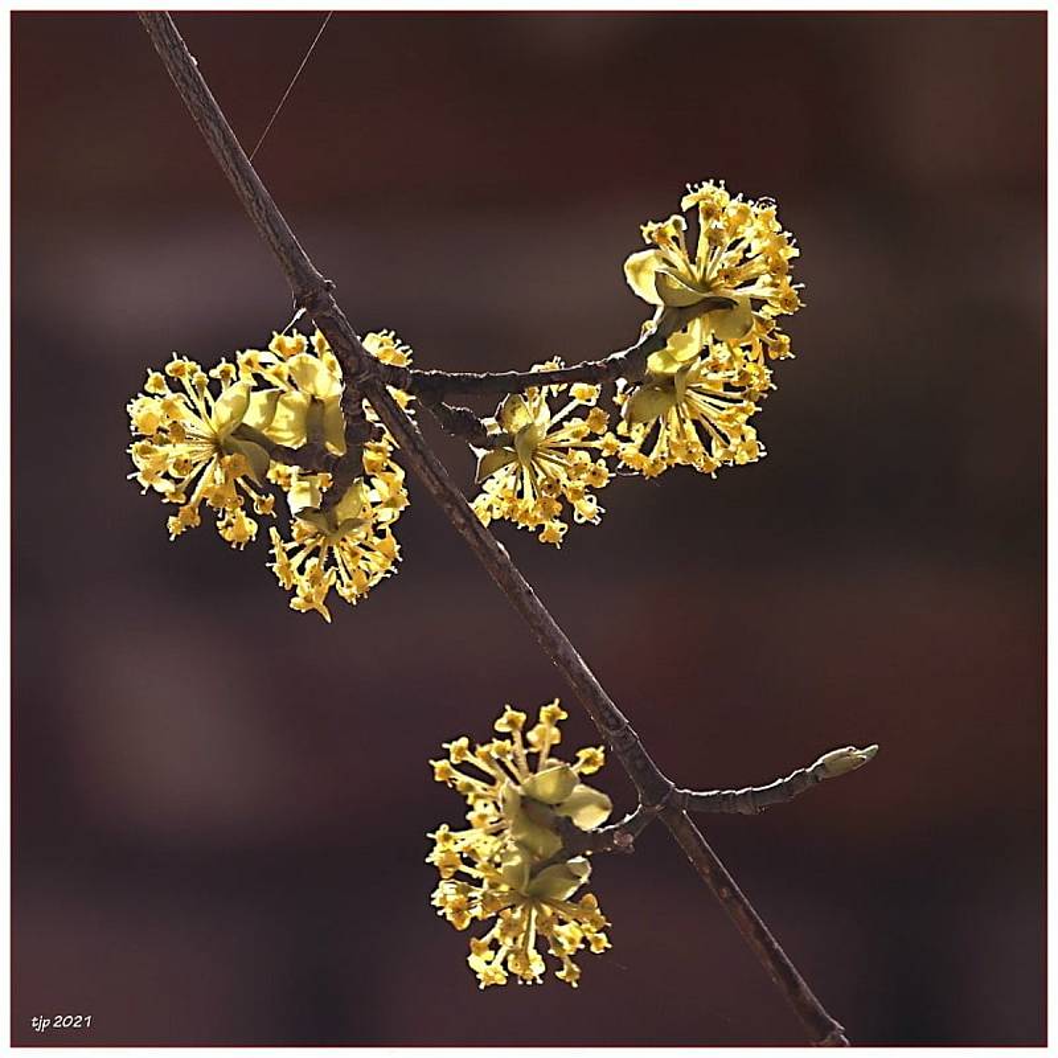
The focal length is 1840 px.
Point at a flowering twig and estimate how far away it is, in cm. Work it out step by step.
Pixel: (474, 528)
Endpoints: (148, 12), (831, 1044)
Size in pixels = √((831 - 148)² + (1044 - 12)²) = 1238 px
Actual size ≈ 16.3 cm
Distance = focal length × actual size / size in pixels = 1840 × 16.3 / 1238 = 24.2 cm
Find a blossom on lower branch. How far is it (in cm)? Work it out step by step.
Pixel: (520, 849)
Endpoints: (515, 709), (523, 981)
Size in pixels = √((523 - 515)² + (981 - 709)²) = 272 px
Actual size ≈ 3.7 cm
Distance = focal length × actual size / size in pixels = 1840 × 3.7 / 272 = 25.0 cm
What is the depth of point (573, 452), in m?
0.265
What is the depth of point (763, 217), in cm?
25.4
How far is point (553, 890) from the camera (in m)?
0.246
